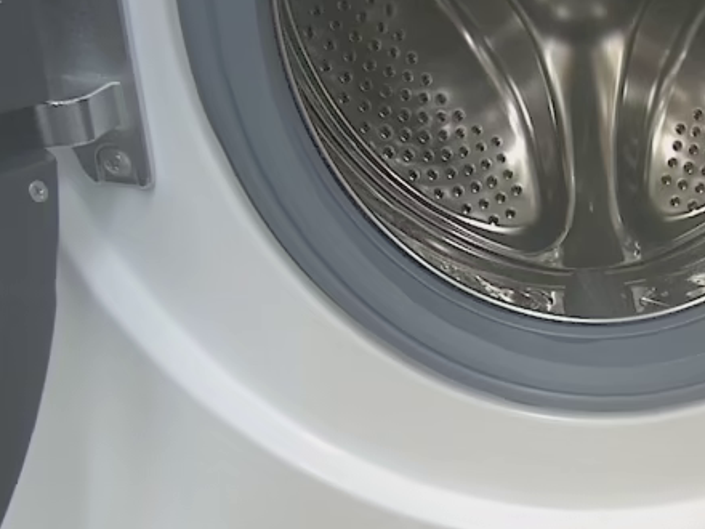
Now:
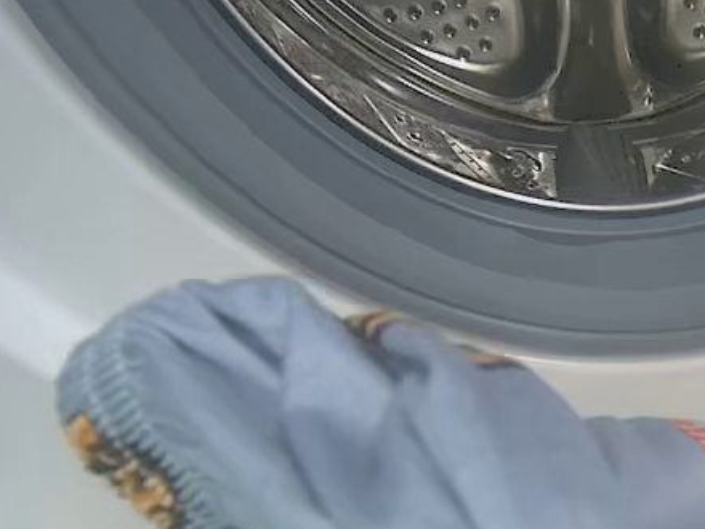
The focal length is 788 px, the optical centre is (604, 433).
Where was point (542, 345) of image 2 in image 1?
[552, 404]
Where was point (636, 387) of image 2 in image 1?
[617, 440]
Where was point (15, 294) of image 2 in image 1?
[213, 369]
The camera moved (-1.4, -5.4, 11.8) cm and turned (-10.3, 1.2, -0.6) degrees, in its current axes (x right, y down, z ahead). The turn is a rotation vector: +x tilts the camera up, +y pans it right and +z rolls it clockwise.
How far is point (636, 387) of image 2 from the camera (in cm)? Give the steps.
Same point in image 1: (617, 440)
Lens distortion: small
Without the rotation = (617, 440) rotated by (10.3, -1.2, 0.6) degrees = (601, 297)
Disparity in y = 297 − 387 = -90 px
Pixels from centre = 297 − 433 = -136 px
Depth = (focal length × move down − pixels from centre × move ahead) / disparity = (788 × (-5.4) − (-136) × 11.8) / (-90) = (-4255.2 − (-1604.8)) / (-90) = -2650.4 / (-90) = 29.4 cm
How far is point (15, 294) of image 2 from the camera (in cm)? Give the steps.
Same point in image 1: (213, 369)
Lens distortion: too large to triangulate
Depth by eye ≈ 22.5 cm
